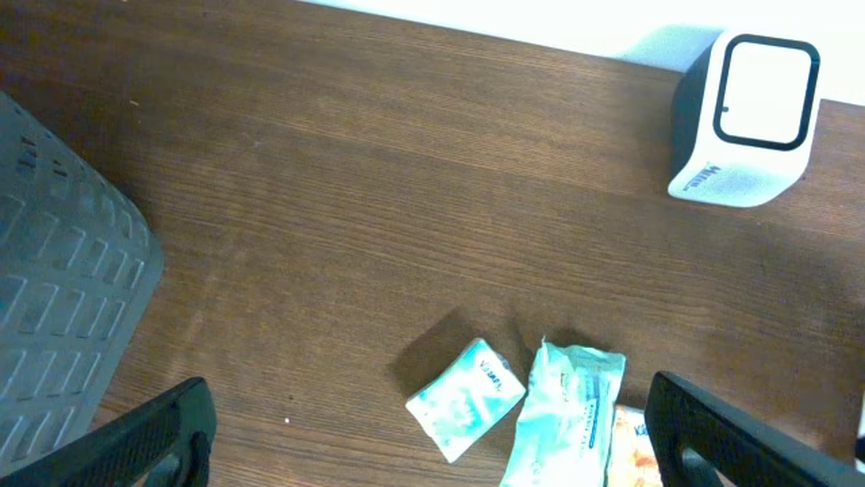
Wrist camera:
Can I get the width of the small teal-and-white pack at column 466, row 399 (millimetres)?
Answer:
52
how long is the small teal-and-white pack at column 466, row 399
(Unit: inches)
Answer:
3.0
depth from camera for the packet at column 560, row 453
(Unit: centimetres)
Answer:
30.1
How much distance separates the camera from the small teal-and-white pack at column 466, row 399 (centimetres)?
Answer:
31.7
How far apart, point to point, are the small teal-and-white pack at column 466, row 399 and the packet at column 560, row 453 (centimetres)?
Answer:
7.3
